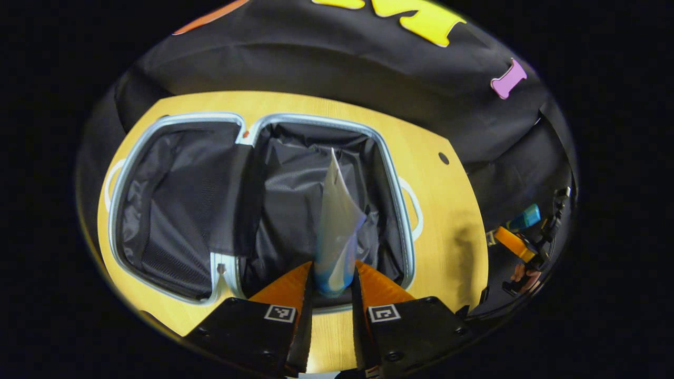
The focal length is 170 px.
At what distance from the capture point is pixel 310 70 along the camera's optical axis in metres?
0.282

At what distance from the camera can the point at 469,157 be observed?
1.923 feet

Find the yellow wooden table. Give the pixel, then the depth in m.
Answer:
(447, 211), 0.363 m

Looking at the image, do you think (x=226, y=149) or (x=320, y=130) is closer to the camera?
(x=226, y=149)

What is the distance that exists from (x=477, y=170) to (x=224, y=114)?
93.9 centimetres

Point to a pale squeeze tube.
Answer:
(337, 226)

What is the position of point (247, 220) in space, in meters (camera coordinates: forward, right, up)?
(0.159, -0.096, -0.035)

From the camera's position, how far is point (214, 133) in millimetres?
184

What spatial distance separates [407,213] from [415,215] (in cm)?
12.7

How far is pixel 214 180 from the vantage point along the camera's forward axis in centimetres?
15.8

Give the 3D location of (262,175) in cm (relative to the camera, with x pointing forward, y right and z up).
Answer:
(21.2, -10.2, 2.5)

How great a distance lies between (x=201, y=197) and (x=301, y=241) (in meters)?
0.141

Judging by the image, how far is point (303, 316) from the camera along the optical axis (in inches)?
2.43

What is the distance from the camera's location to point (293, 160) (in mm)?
256

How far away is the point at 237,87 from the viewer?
283 millimetres

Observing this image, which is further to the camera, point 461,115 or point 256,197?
point 461,115

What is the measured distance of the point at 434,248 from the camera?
298 mm

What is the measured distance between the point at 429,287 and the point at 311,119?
0.428m

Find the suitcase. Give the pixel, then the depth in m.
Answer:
(253, 205), 0.177 m
